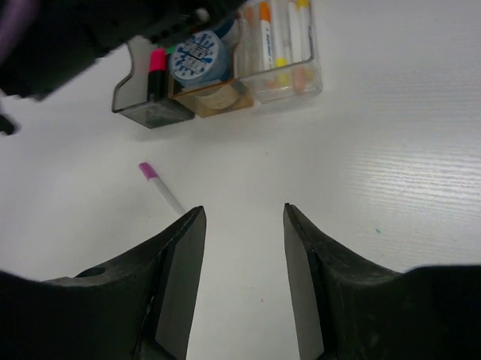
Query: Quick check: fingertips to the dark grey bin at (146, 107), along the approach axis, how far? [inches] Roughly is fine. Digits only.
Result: 8
